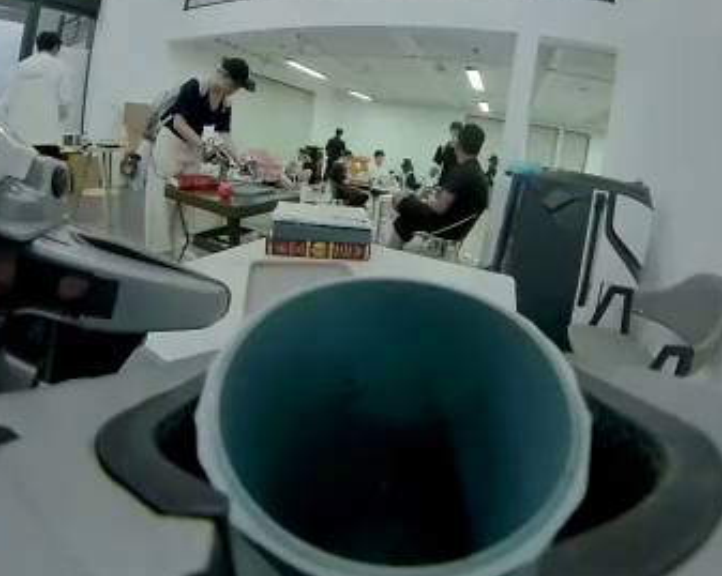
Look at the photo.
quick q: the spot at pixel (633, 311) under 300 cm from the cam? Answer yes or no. Yes
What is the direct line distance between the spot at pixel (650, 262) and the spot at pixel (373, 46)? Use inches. 158.9 in
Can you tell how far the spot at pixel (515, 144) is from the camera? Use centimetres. 253.6 cm
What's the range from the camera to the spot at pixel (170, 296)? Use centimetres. 14.4 cm
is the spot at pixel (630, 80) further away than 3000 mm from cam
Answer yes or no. No
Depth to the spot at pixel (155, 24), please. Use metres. 3.678 m
